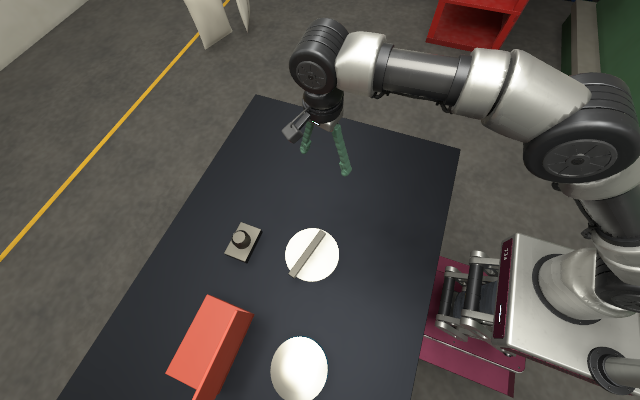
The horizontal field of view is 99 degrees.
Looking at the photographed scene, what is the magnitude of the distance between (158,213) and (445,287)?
1.809 m

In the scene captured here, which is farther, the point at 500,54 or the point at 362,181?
the point at 362,181

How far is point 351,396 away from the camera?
2.451 feet

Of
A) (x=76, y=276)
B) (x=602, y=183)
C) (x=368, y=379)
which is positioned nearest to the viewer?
(x=602, y=183)

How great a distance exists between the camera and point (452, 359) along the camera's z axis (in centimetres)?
127.1

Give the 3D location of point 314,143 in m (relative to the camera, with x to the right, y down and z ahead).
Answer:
(-0.023, -0.232, 1.122)

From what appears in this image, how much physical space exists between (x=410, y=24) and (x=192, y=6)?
1978 mm

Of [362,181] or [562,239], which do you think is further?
[562,239]

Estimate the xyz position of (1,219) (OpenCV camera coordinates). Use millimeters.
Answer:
(-2205, 135, 1890)

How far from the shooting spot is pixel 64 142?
2.169 meters

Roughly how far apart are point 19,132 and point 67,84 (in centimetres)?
56.9

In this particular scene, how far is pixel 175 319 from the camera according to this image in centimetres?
84.7

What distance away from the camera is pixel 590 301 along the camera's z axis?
563 mm

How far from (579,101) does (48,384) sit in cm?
234.8

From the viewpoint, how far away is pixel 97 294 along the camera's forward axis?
164.9 centimetres

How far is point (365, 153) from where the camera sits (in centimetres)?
109.3

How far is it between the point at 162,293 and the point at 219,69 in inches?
87.40

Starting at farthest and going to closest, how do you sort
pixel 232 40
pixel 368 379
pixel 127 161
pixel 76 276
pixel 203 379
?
pixel 232 40, pixel 127 161, pixel 76 276, pixel 368 379, pixel 203 379

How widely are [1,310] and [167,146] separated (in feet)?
4.527

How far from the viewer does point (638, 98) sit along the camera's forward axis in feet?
5.199

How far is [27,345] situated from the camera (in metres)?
1.540

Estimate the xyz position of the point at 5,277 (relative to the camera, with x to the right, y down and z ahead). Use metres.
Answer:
(-1.972, 0.486, 1.712)

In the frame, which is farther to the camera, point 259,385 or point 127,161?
point 127,161
